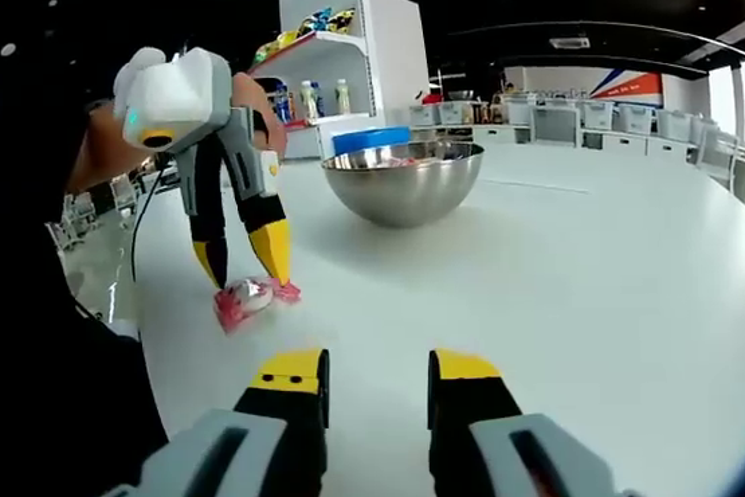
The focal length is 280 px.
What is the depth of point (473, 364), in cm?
8.8
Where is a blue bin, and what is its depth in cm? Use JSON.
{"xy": [357, 140], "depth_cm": 101.3}
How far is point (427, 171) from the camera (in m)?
0.26
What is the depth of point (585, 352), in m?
0.12
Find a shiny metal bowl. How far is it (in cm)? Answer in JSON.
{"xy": [389, 194], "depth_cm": 27.6}
